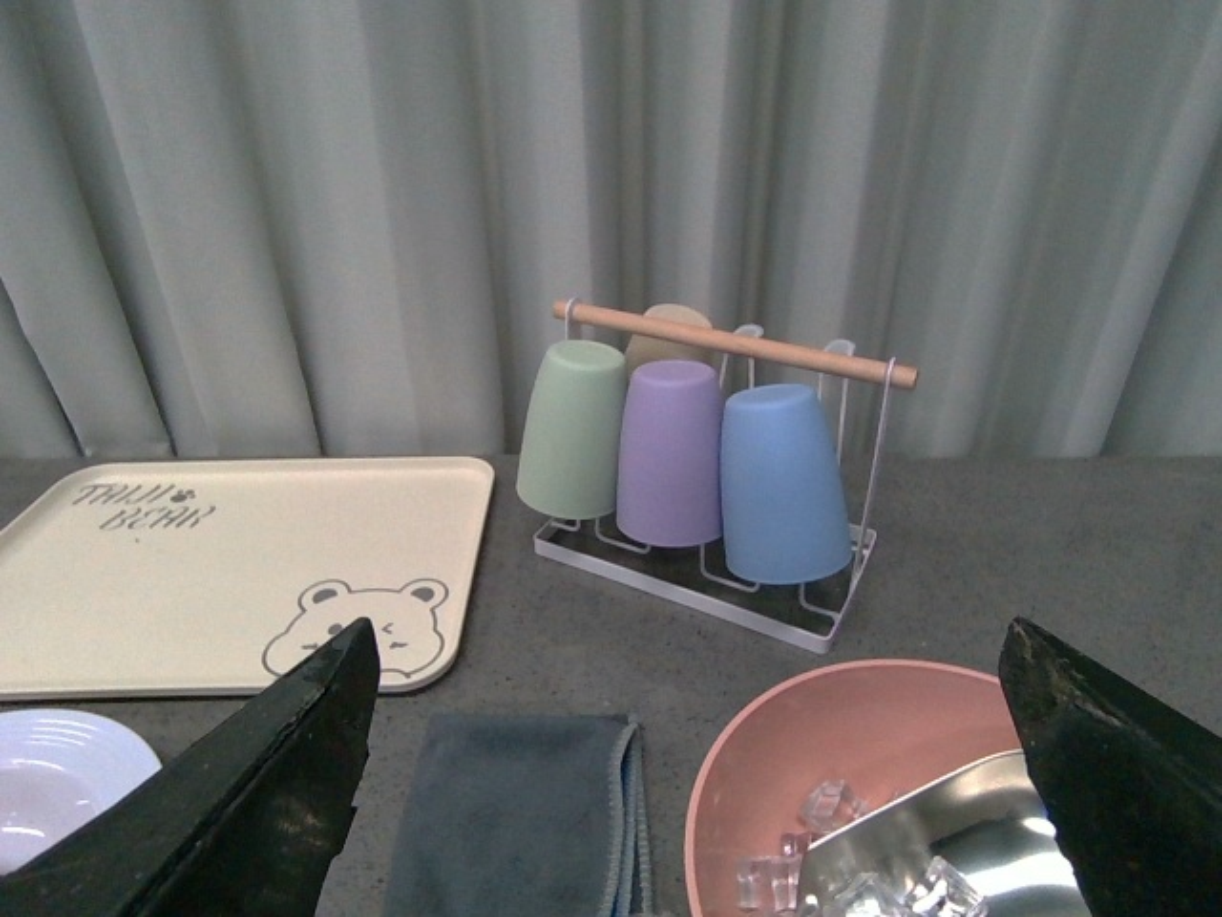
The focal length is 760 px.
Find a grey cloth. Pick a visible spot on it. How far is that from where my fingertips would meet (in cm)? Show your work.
Where the fingertips would meet: pixel (671, 638), depth: about 10.0 cm
Grey cloth: pixel (524, 816), depth: about 37.9 cm
Ahead = object depth - fingertip depth = 37.9 - 10.0 = 27.9 cm
Right of the fingertips: about -5.2 cm
Down from the fingertips: about 15.2 cm
Total distance = sqrt(ahead^2 + right^2 + down^2) = sqrt(27.9^2 + (-5.2)^2 + 15.2^2) = 32.2 cm
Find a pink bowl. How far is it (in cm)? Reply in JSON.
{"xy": [884, 725], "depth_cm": 34.7}
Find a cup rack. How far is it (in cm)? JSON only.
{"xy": [690, 577], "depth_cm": 54.0}
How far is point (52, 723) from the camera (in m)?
0.42
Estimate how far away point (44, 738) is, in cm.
41.9
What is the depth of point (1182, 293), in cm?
64.5
